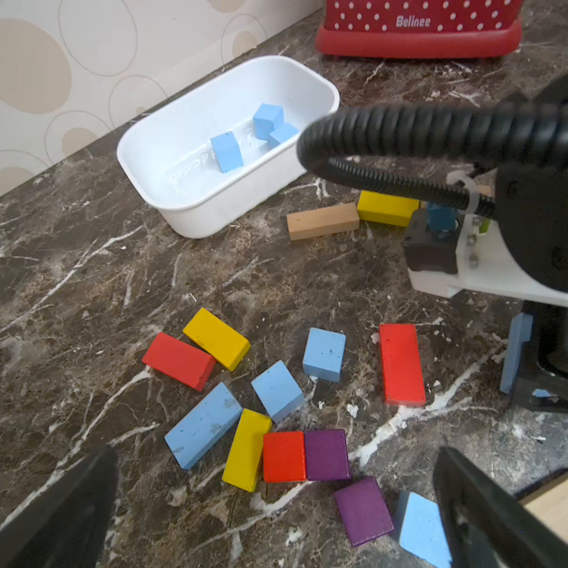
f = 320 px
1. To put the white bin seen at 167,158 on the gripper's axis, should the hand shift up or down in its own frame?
In the gripper frame, the vertical direction toward the white bin seen at 167,158 is up.
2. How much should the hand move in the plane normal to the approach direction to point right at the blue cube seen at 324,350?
The in-plane displacement from the gripper axis to the blue cube seen at 324,350 amounts to 3.9 centimeters to the right and 7.1 centimeters down.
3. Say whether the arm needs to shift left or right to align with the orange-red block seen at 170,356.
Relative to the gripper, the orange-red block seen at 170,356 is on the left.
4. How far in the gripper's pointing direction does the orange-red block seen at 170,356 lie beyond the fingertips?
Depth-wise, along the approach, the orange-red block seen at 170,356 lies in front of the fingers by 16.6 centimeters.
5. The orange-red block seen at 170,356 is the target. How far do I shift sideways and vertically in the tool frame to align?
The sideways and vertical offset from the gripper's axis to the orange-red block seen at 170,356 is 9.5 centimeters to the left and 9.7 centimeters down.
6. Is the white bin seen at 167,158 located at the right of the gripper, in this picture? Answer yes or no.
no
